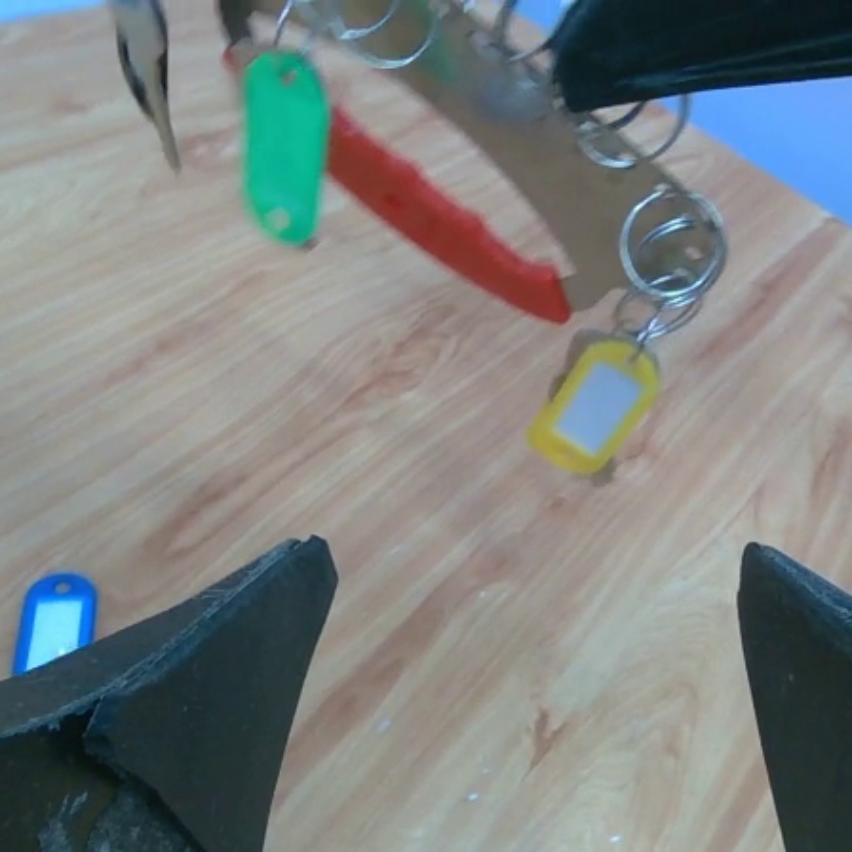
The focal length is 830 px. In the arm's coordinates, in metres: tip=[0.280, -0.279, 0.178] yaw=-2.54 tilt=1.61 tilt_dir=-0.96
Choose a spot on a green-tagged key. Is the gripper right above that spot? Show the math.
Green-tagged key: pixel (284, 96)
Spot straight below the gripper: (392, 842)
Offset right in the image ≈ -0.062 m
Offset up in the image ≈ 0.090 m
Image right, in the arm's axes = (cos(yaw), sin(yaw)) = (cos(-2.54), sin(-2.54)) = (-0.824, -0.566)
Image up, in the arm's axes = (-sin(yaw), cos(yaw)) = (0.566, -0.824)
Move = offset right × image right + offset up × image up = -0.062 × (-0.824, -0.566) + 0.090 × (0.566, -0.824) = (0.102, -0.039) m
Target = tip + move = (0.280, -0.279) + (0.102, -0.039) = (0.382, -0.318) m
Distance to move = √(0.102² + (-0.039)²) = 0.109 m
Lined up (within 0.02 m)? 0.109 ≥ 0.02, so no
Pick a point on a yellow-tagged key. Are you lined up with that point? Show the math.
Yellow-tagged key: pixel (592, 413)
Spot straight below the gripper: (392, 842)
Offset right in the image ≈ 0.024 m
Offset up in the image ≈ 0.066 m
Image right, in the arm's axes = (cos(yaw), sin(yaw)) = (cos(-2.54), sin(-2.54)) = (-0.824, -0.566)
Image up, in the arm's axes = (-sin(yaw), cos(yaw)) = (0.566, -0.824)
Move = offset right × image right + offset up × image up = 0.024 × (-0.824, -0.566) + 0.066 × (0.566, -0.824) = (0.018, -0.068) m
Target = tip + move = (0.280, -0.279) + (0.018, -0.068) = (0.298, -0.347) m
Distance to move = √(0.018² + (-0.068)²) = 0.070 m
Lined up (within 0.02 m)? 0.070 ≥ 0.02, so no
